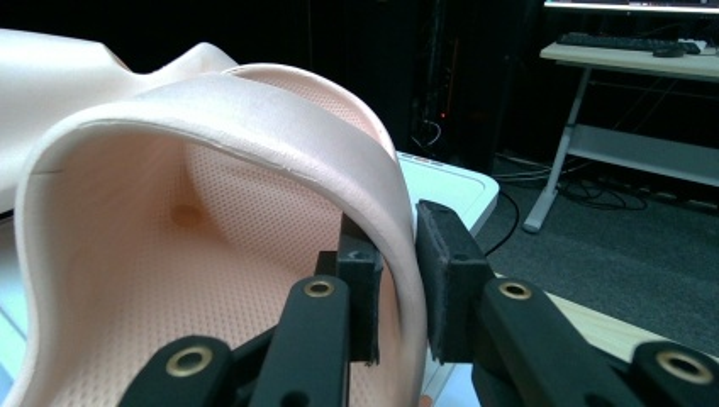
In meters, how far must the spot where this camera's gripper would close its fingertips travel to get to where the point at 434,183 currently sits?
0.163

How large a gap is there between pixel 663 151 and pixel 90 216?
78.42 inches

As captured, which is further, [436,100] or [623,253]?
[436,100]

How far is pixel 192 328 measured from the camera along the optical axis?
140 mm

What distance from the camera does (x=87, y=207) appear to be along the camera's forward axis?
107 mm

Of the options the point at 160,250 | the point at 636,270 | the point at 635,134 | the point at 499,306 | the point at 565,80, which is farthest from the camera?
the point at 565,80

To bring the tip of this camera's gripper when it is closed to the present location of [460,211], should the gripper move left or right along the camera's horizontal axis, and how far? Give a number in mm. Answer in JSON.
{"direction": "right", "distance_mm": 56}

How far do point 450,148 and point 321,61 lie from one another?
89.0 cm

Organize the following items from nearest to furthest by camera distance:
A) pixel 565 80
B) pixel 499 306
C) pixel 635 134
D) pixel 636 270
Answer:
pixel 499 306 → pixel 636 270 → pixel 635 134 → pixel 565 80

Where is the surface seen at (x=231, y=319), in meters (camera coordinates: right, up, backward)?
(-0.053, -0.048, -0.153)

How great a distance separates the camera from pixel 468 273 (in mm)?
75

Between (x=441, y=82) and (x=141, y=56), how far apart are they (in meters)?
1.396

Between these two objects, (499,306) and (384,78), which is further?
(384,78)

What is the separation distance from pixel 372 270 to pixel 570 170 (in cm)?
215.9

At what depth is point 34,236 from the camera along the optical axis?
0.091 meters

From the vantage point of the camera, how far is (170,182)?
0.516ft

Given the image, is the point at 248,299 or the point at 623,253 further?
the point at 623,253

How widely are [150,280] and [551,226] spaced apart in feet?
5.888

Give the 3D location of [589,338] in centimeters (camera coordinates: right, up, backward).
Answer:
(24.1, -13.9, -38.2)

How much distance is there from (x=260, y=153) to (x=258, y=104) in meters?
0.019

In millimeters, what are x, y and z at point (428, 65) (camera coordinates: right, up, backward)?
(350, 702, -1842)

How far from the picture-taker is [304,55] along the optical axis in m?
1.436

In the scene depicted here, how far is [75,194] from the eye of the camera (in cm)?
9.8

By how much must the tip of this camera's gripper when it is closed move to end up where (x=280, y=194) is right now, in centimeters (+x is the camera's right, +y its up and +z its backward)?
(-4.5, 1.3, -5.9)

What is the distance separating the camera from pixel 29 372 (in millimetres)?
96

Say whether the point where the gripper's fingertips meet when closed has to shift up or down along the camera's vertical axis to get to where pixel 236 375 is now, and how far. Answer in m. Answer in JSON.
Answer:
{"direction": "down", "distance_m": 0.021}

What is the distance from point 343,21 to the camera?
150.4cm
